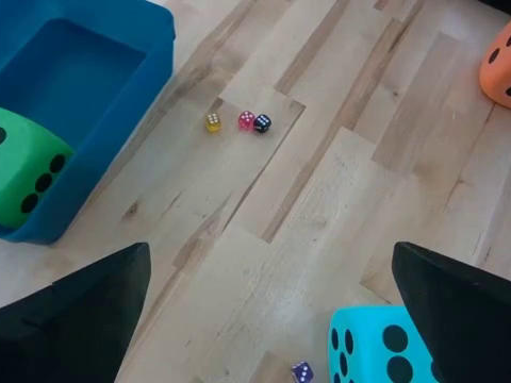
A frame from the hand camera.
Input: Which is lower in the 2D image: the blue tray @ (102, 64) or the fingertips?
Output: the fingertips
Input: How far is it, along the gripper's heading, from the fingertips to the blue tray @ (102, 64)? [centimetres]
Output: 32 cm
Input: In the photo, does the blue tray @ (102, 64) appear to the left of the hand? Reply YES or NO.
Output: YES
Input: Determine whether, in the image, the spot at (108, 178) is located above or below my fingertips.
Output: above
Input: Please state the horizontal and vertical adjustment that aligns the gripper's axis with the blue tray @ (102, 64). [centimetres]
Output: 17 cm left, 6 cm up
